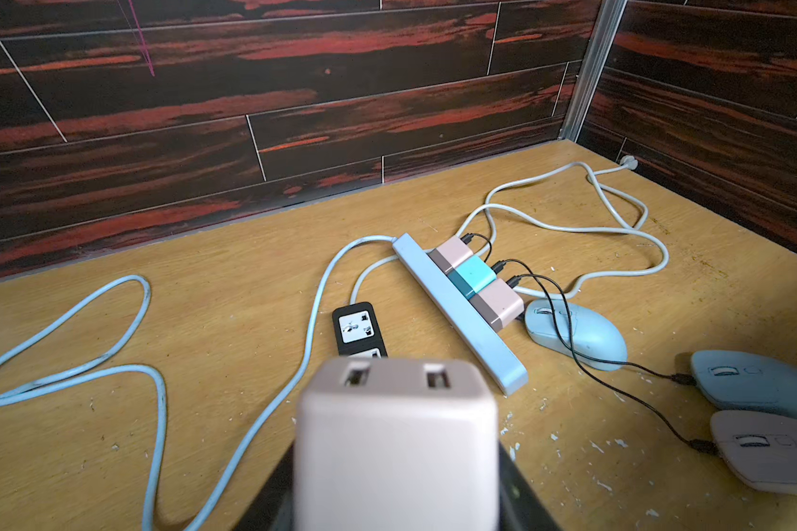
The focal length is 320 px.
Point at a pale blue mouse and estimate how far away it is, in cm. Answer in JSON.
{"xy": [577, 332], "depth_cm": 34.3}
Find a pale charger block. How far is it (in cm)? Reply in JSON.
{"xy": [395, 435], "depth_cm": 6.2}
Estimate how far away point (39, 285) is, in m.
0.45
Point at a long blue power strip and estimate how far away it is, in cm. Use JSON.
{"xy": [460, 316], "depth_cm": 34.4}
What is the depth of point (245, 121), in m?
0.48
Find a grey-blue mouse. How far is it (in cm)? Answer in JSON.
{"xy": [755, 386], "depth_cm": 30.2}
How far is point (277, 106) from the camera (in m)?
0.49
